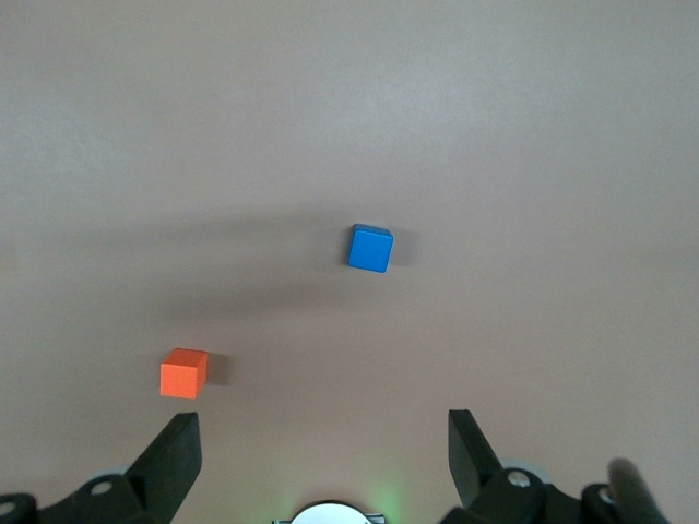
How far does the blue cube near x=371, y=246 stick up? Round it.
Approximately 0.05 meters

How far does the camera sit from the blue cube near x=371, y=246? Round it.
Approximately 0.54 meters

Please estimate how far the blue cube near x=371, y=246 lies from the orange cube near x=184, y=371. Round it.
Approximately 0.31 meters

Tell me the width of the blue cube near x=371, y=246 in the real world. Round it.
Approximately 0.05 meters

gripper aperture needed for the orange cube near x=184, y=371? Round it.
Approximately 0.06 meters

